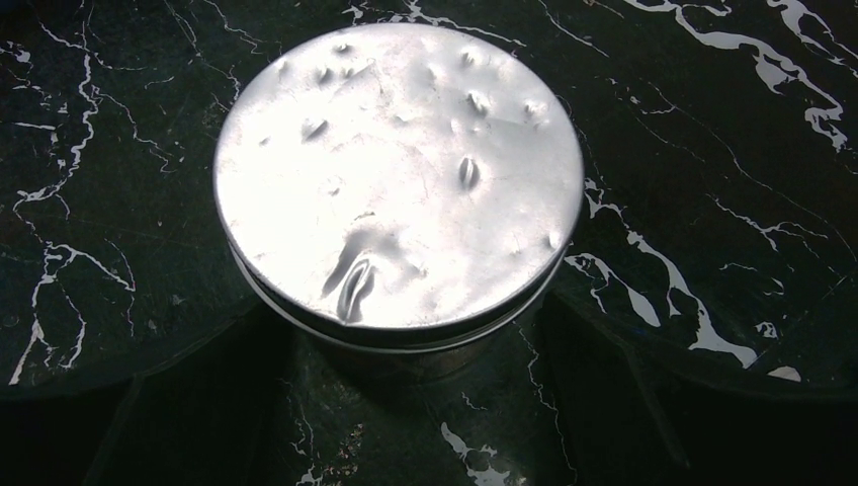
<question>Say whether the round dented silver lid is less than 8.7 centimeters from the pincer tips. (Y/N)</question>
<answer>Y</answer>
